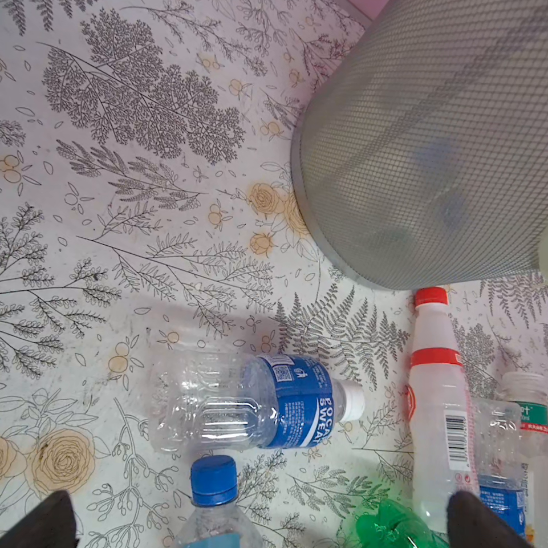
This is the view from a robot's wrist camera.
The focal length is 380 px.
Question: Provide the 3D position vector of the blue-labelled bottle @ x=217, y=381 in the camera's frame, axes x right, y down, z forward, in cm.
Answer: -3.7, 6.4, 29.7

Question: Measured from the camera, what are the coordinates of the blue label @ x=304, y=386 along x right, y down, z forward? Please use cm.
Answer: 2.8, 6.0, 26.6

